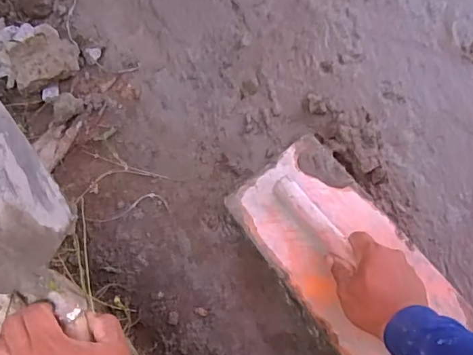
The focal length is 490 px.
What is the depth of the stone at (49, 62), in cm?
70.4
